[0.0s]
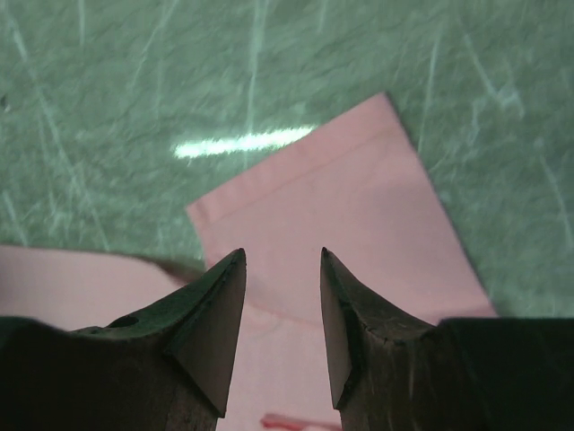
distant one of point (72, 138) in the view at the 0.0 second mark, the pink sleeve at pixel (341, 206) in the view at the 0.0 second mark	point (72, 138) in the view at the 0.0 second mark
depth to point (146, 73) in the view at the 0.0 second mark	26.0 centimeters
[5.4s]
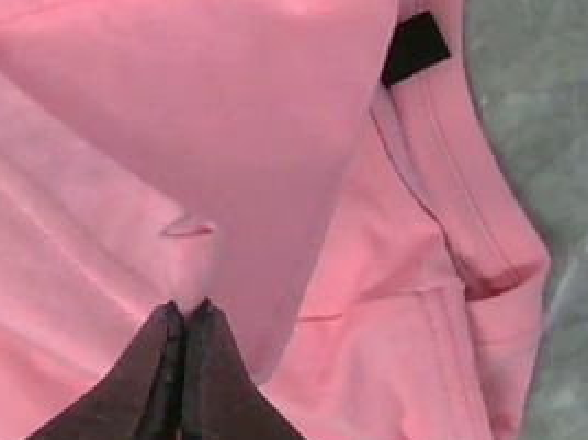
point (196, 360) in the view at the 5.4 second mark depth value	11.5 centimeters
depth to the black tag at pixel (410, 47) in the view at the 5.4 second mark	26.1 centimeters
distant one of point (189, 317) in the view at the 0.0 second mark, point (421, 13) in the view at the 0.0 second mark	point (421, 13) in the view at the 0.0 second mark
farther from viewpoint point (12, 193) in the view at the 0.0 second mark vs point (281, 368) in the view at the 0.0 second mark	point (12, 193) in the view at the 0.0 second mark
